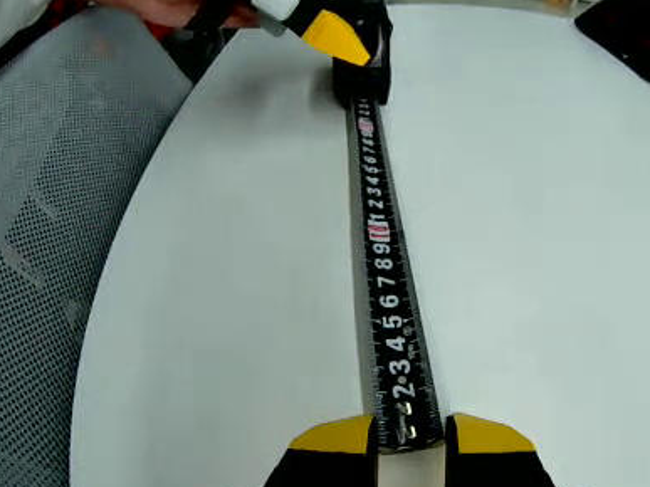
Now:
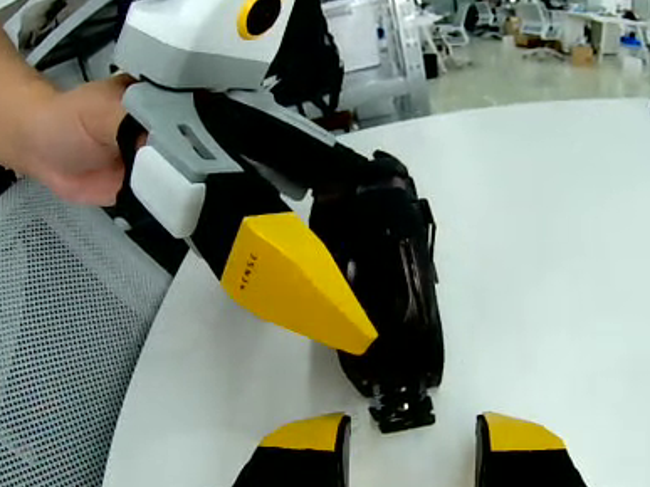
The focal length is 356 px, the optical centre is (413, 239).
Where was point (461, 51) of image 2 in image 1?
out of view
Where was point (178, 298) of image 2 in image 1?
[200, 96]
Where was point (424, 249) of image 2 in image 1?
[383, 32]
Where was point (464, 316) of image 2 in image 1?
[401, 90]
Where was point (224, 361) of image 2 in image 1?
[242, 115]
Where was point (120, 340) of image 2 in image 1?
[151, 122]
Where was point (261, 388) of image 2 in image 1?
[270, 120]
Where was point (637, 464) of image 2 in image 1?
[500, 156]
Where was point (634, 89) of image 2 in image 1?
hidden
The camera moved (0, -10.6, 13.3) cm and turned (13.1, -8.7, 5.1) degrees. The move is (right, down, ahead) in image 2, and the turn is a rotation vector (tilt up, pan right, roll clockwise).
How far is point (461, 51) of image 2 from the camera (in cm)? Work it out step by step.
Same point in image 1: out of view, so can't triangulate
Depth by eye ~ 410.9 cm
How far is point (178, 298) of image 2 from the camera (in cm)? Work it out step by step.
Same point in image 1: (200, 96)
Lens distortion: too large to triangulate
Depth by eye ~ 24.1 cm
